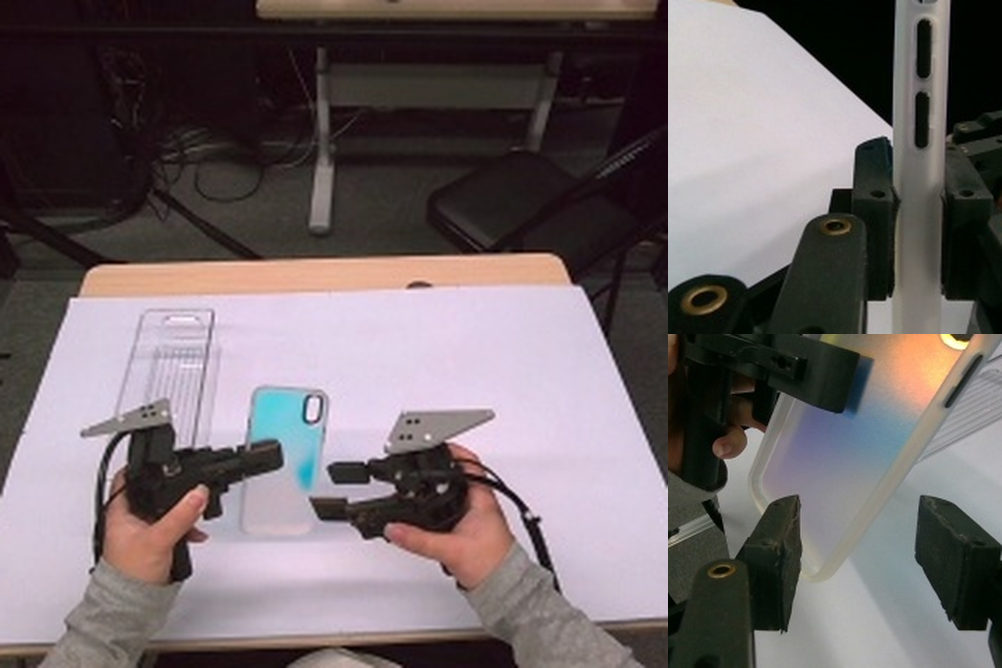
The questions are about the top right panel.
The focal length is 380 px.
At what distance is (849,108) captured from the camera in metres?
0.55

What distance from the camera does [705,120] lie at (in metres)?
0.35

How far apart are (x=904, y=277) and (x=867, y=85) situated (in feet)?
3.52

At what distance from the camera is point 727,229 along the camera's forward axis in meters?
0.27

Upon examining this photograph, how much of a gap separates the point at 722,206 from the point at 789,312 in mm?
244

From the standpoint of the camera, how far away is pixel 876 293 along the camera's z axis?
0.276 ft

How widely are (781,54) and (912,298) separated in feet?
1.68

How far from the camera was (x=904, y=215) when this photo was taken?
8.6 centimetres

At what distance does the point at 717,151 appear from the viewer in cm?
32.8

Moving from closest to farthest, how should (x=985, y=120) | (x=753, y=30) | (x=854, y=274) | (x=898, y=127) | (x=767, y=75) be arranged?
(x=854, y=274), (x=898, y=127), (x=985, y=120), (x=767, y=75), (x=753, y=30)

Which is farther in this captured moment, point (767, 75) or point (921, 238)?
point (767, 75)

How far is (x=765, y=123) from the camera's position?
398 millimetres

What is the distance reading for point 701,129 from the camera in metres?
0.34

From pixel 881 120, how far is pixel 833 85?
9.1cm

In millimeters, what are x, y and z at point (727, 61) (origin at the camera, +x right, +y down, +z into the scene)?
(-121, -121, 451)

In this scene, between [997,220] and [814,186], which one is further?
[814,186]

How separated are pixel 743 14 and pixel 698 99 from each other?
268 mm

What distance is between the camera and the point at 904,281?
0.09 metres

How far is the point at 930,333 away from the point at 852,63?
110.7cm

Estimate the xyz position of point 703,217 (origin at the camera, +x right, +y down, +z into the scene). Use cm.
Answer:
(-8.9, 3.5, 27.1)

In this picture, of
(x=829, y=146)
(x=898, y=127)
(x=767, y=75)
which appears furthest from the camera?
(x=767, y=75)

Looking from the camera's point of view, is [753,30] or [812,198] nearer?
[812,198]

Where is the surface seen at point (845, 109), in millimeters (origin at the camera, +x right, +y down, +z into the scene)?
(16, -81, 536)
